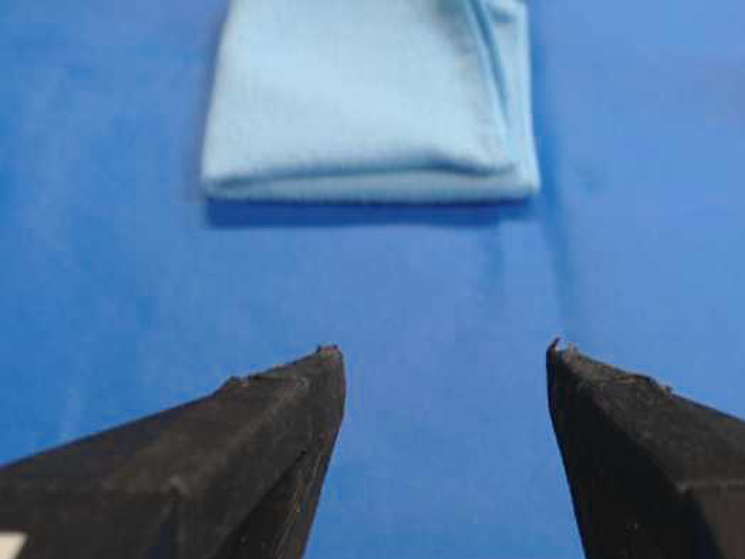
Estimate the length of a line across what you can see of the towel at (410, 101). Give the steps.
Real span ≈ 14.9 cm
Edge pixels: (212, 101), (529, 101)
Span in pixels = 529 − 212 = 317 px
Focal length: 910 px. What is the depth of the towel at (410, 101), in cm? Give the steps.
Depth = focal length × real span ÷ span in pixels = 910 × 14.9 ÷ 317 = 42.8 cm
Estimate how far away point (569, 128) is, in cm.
43.4
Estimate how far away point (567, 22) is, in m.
0.486
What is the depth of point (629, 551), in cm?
12.8
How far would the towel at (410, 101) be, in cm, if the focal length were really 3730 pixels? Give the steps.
Depth = focal length × real span ÷ span in pixels = 3730 × 14.9 ÷ 317 = 175.3 cm
